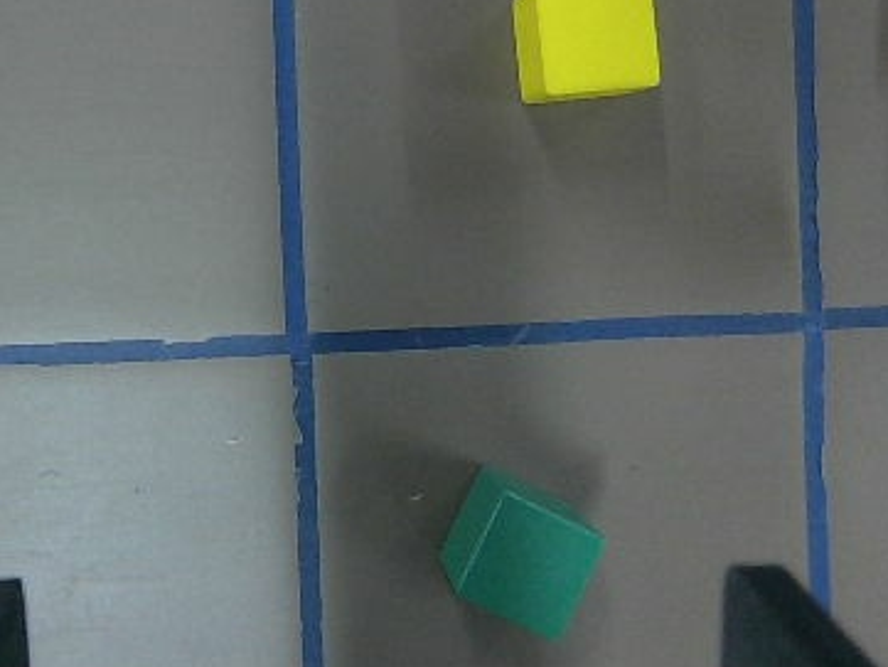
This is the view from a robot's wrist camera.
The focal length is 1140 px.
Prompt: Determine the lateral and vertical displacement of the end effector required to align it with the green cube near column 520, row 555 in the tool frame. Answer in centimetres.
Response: Right by 8.7cm / down by 13.2cm

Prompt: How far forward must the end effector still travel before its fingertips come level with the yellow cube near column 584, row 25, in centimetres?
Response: 33.4cm

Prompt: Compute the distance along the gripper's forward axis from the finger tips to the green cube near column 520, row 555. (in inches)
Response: 12.1in

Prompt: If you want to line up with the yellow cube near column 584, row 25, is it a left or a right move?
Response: Right

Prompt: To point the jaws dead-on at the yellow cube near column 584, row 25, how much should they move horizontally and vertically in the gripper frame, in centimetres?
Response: Right by 11.4cm / up by 8.9cm

